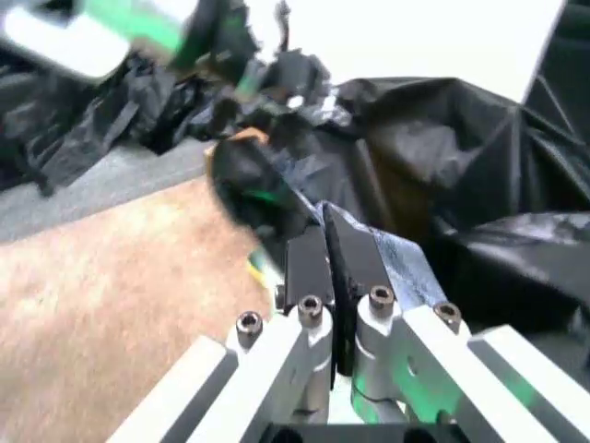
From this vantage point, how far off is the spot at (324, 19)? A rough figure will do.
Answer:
73 centimeters
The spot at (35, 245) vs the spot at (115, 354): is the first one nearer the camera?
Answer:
no
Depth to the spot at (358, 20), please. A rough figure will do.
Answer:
65 centimeters
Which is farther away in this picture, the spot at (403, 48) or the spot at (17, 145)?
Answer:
the spot at (17, 145)
